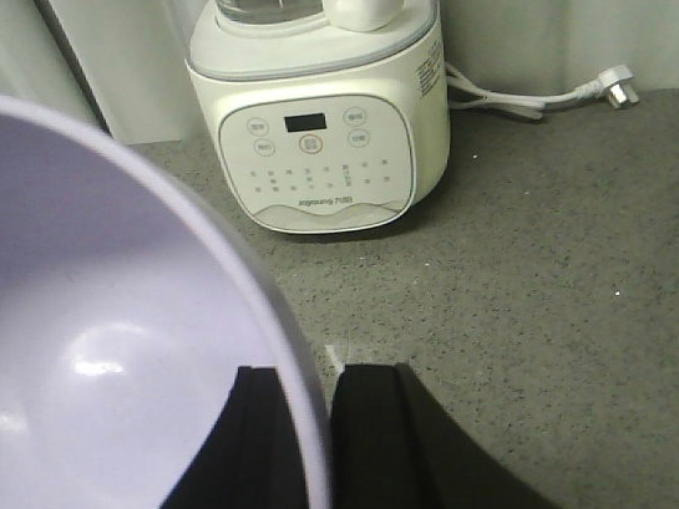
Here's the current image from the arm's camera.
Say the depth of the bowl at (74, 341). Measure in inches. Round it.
roughly 6 in

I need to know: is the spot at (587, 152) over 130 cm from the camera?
no

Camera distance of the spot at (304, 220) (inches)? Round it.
roughly 20 in

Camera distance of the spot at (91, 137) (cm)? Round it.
roughly 10 cm

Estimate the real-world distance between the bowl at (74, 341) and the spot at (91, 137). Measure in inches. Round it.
roughly 3 in

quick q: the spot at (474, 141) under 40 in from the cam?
yes

